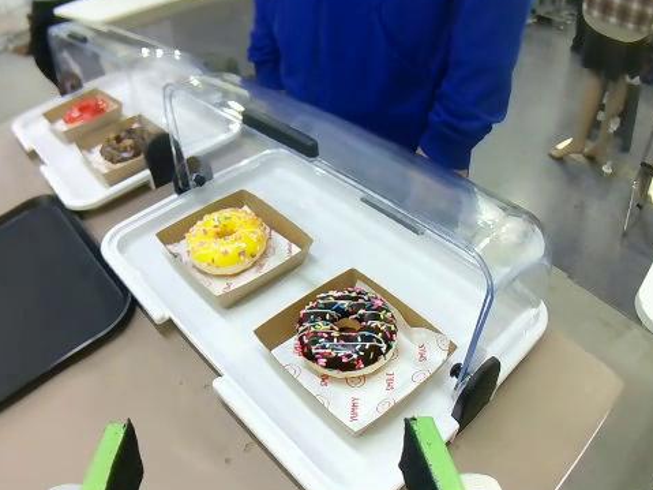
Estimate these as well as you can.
What's the additional depth of point column 652, row 212 compared with the yellow donut @ column 226, row 238 (feet)? Number only.
5.1
Verify: point column 597, row 116 has smaller depth from the camera than point column 107, row 272. Write 1 for yes and 0 for no.
0
For this image, is the camera closer to point column 637, row 406 or not, when compared with point column 11, row 85? Write 1 for yes and 0 for no.
1
